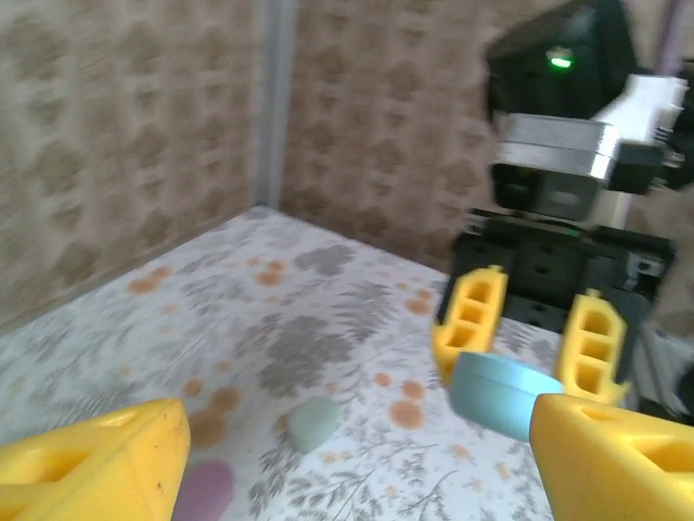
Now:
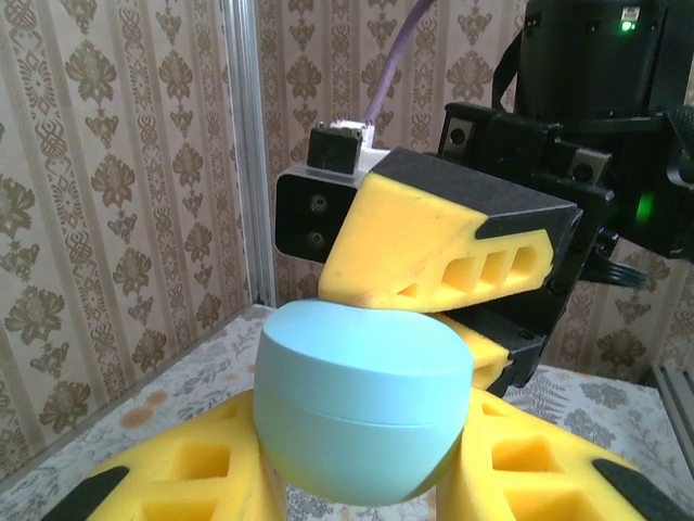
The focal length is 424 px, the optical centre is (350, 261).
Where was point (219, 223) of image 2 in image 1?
[235, 118]
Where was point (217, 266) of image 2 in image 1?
[227, 161]
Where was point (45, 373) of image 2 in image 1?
[59, 229]
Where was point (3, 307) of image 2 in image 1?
[27, 156]
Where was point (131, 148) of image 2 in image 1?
[162, 18]
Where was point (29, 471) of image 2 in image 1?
[42, 315]
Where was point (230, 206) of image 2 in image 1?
[247, 103]
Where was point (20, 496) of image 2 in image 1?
[36, 332]
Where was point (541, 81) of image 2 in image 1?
moved
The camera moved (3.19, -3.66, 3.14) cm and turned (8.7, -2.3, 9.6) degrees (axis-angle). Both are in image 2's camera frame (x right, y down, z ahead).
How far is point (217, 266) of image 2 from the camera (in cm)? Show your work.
In image 1: (227, 161)
Lens distortion: small
Without the rotation = (227, 161) rotated by (-8.7, 2.3, -9.6) degrees = (238, 247)
Shift in x = 238 - 217 = 21 px
Pixels from centre = 238 - 350 = -112 px
Depth = (focal length * move right - pixels from centre * move ahead) / shift = (424 * 3.19 - (-112) * 3.14) / 21 = (1352.56 - (-351.68)) / 21 = 1704.24 / 21 = 81.2 cm
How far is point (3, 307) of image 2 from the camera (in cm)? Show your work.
In image 1: (27, 156)
Lens distortion: small
Without the rotation = (27, 156) rotated by (-8.7, 2.3, -9.6) degrees = (51, 275)
Shift in x = 51 - 3 = 48 px
Pixels from centre = 51 - 350 = -299 px
Depth = (focal length * move right - pixels from centre * move ahead) / shift = (424 * 3.19 - (-299) * 3.14) / 48 = (1352.56 - (-938.86)) / 48 = 2291.42 / 48 = 47.7 cm
